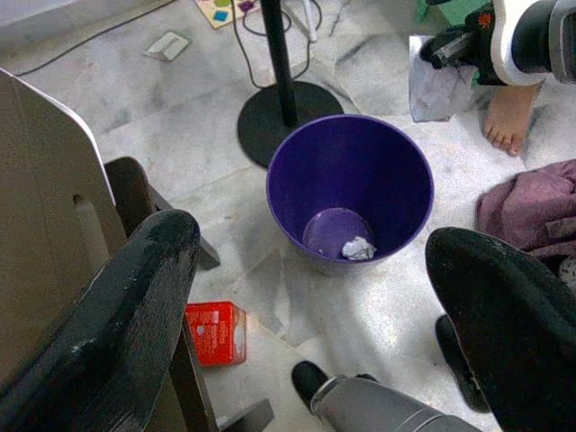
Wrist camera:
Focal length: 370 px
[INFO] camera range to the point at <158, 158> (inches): 37.8
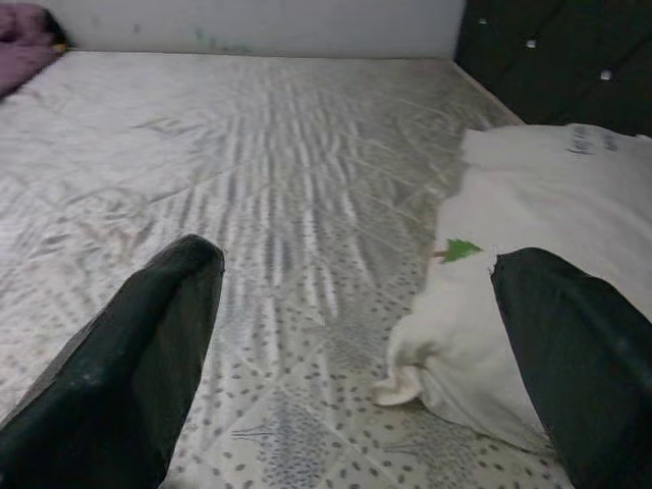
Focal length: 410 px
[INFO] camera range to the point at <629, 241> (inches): 17.2
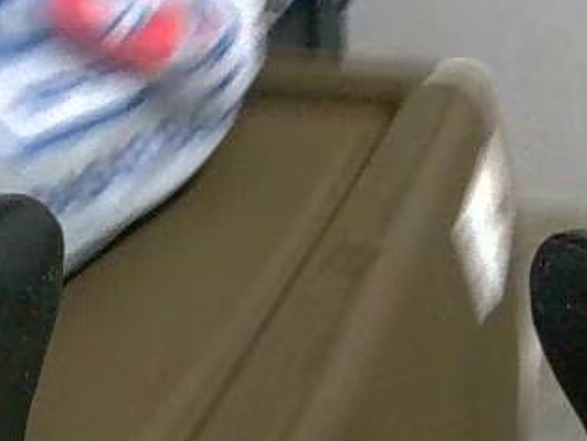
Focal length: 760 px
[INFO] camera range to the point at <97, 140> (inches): 10.7
